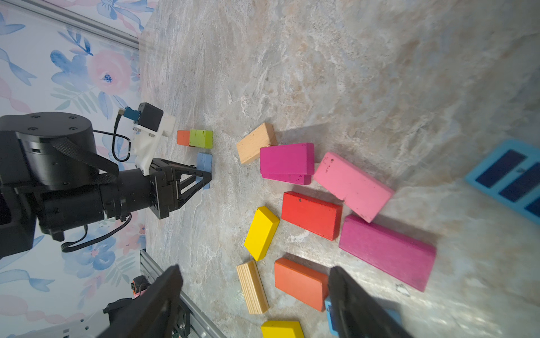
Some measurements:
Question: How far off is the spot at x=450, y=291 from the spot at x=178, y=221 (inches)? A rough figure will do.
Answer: 18 inches

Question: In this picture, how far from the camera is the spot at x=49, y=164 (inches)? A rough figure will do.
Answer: 7 inches

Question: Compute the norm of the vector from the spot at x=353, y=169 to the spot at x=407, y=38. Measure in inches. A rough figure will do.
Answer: 4 inches

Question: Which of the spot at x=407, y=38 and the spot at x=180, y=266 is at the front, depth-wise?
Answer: the spot at x=407, y=38

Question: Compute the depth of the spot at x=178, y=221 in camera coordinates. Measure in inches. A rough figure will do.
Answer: 18 inches

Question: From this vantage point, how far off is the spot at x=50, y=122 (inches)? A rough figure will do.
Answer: 7 inches

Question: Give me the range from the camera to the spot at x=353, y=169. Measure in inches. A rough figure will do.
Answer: 6 inches

